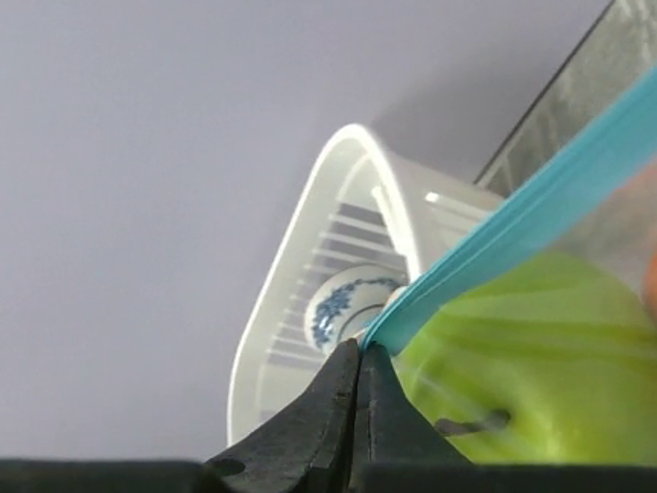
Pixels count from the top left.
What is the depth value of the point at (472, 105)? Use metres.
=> 0.54 m
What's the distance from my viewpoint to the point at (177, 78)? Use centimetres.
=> 48 cm
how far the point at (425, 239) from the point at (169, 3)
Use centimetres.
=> 25 cm
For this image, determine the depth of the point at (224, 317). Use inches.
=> 27 in
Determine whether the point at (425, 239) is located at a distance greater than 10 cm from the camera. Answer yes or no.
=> yes
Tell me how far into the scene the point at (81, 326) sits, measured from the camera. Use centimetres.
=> 67 cm
